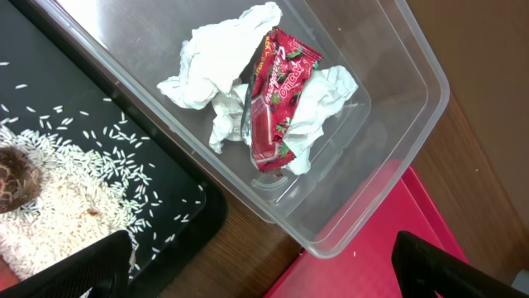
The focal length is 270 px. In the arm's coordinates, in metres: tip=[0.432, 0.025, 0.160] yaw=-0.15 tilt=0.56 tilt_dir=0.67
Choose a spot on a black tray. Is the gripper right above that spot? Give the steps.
Black tray: at (63, 86)
Spot straight below the gripper: (192, 176)
Gap right in the image: about -0.098 m
Gap up in the image: about 0.076 m
Image right, in the arm's axes = (cos(yaw), sin(yaw)) = (cos(-0.15), sin(-0.15)) = (0.989, -0.149)
Image up, in the arm's axes = (-sin(yaw), cos(yaw)) = (0.149, 0.989)
Move = gap right * image right + gap up * image up = -0.098 * (0.989, -0.149) + 0.076 * (0.149, 0.989) = (-0.086, 0.090) m
Goal = tip + move = (0.432, 0.025) + (-0.086, 0.090) = (0.346, 0.115) m
Distance to move = sqrt((-0.086)^2 + 0.090^2) = 0.124 m
Lined up (within 0.02 m)? 0.124 >= 0.02, so no
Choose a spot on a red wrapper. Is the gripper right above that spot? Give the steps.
Red wrapper: at (289, 61)
Spot straight below the gripper: (192, 176)
Gap right in the image: about 0.081 m
Gap up in the image: about 0.105 m
Image right, in the arm's axes = (cos(yaw), sin(yaw)) = (cos(-0.15), sin(-0.15)) = (0.989, -0.149)
Image up, in the arm's axes = (-sin(yaw), cos(yaw)) = (0.149, 0.989)
Move = gap right * image right + gap up * image up = 0.081 * (0.989, -0.149) + 0.105 * (0.149, 0.989) = (0.096, 0.092) m
Goal = tip + move = (0.432, 0.025) + (0.096, 0.092) = (0.528, 0.117) m
Distance to move = sqrt(0.096^2 + 0.092^2) = 0.133 m
Lined up (within 0.02 m)? 0.133 >= 0.02, so no
